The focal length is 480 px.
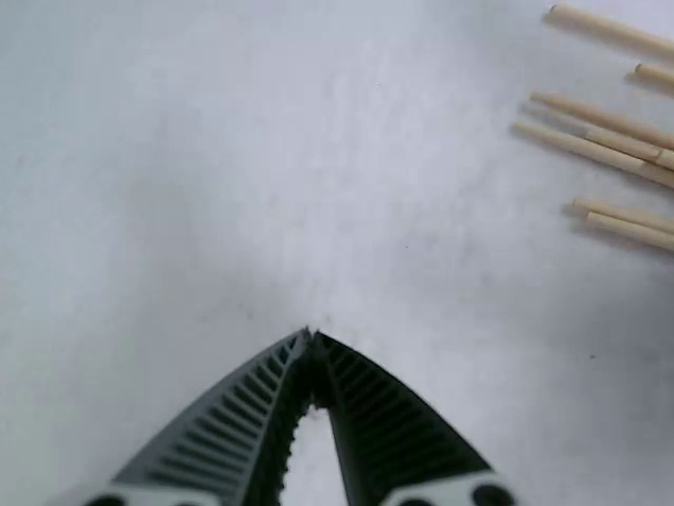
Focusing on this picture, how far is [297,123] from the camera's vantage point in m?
0.185

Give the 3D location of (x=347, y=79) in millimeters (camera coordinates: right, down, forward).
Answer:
(4, -67, 186)

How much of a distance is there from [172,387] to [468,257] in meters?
0.115

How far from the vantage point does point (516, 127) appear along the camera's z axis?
174 millimetres

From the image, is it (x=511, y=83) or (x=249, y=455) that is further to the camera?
(x=511, y=83)

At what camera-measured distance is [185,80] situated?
7.67 inches

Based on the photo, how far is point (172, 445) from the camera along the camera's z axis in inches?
3.42

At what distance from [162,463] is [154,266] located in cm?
11.1

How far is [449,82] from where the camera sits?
180 millimetres

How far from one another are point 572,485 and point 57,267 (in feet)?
0.647

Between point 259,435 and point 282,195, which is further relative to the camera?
point 282,195

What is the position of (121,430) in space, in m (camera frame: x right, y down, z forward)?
(-0.077, 0.063, 0.173)

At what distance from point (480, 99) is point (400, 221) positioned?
54mm

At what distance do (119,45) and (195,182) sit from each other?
7.3cm

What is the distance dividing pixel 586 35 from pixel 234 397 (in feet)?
0.571

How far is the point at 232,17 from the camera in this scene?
197mm

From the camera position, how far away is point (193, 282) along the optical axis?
0.587 ft

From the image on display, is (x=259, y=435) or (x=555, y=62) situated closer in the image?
(x=259, y=435)

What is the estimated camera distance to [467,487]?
0.080 meters

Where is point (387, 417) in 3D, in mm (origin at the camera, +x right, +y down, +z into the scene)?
(10, 33, 98)

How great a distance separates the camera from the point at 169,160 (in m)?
0.189
